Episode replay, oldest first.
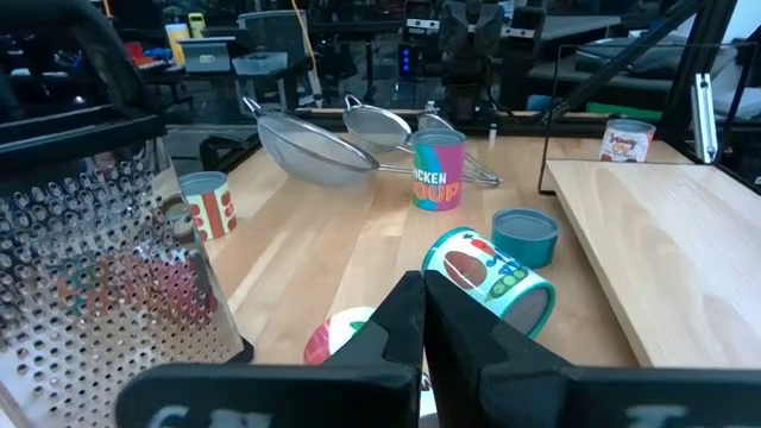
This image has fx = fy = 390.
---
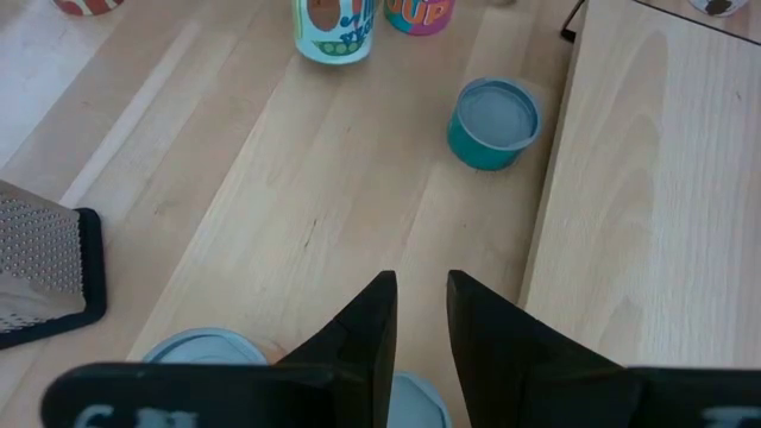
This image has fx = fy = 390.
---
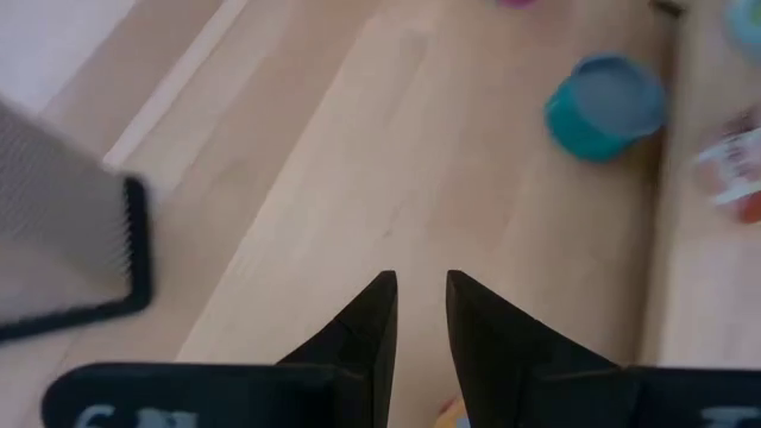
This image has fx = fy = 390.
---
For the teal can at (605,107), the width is 7 centimeters.
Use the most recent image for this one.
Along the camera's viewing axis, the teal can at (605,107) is 24 centimeters out.
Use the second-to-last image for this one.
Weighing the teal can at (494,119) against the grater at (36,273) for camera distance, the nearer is the grater.
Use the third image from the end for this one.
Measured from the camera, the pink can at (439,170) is 45 centimeters away.
